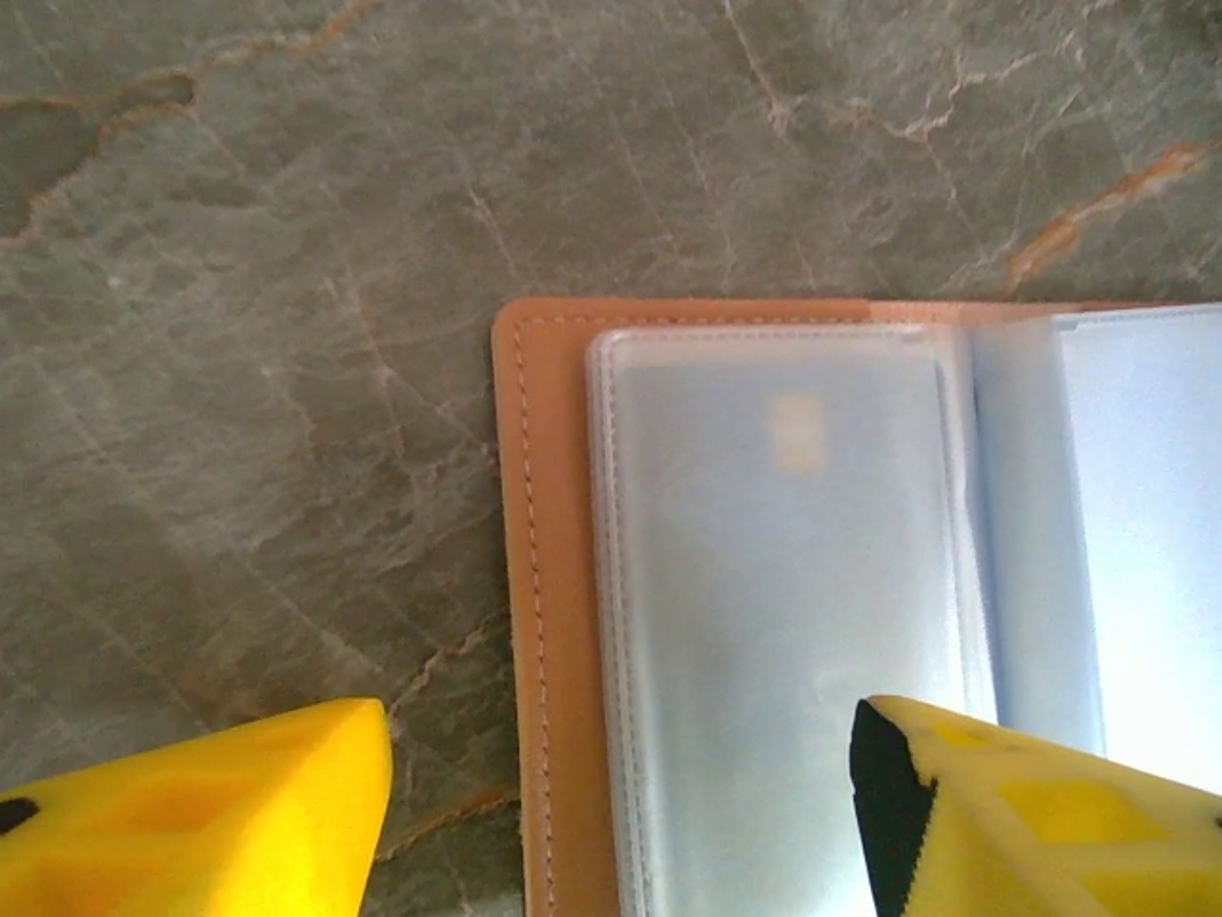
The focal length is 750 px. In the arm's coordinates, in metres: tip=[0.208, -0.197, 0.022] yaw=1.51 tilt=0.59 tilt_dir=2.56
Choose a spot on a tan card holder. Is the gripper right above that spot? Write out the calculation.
Tan card holder: pixel (541, 335)
Going straight down, the gripper lands at: (600, 728)
Gap right in the picture ≈ -0.007 m
Gap up in the picture ≈ 0.052 m
Picture right, in the arm's axes = (cos(yaw), sin(yaw)) = (cos(1.51), sin(1.51)) = (0.061, 0.998)
Picture up, in the arm's axes = (-sin(yaw), cos(yaw)) = (-0.998, 0.061)
Move = gap right * picture right + gap up * picture up = -0.007 * (0.061, 0.998) + 0.052 * (-0.998, 0.061) = (-0.052, -0.004) m
Target = tip + move = (0.208, -0.197) + (-0.052, -0.004) = (0.156, -0.201) m
Length of the move = sqrt((-0.052)^2 + (-0.004)^2) = 0.052 m
Lined up (within 0.02 m)? 0.052 >= 0.02, so no
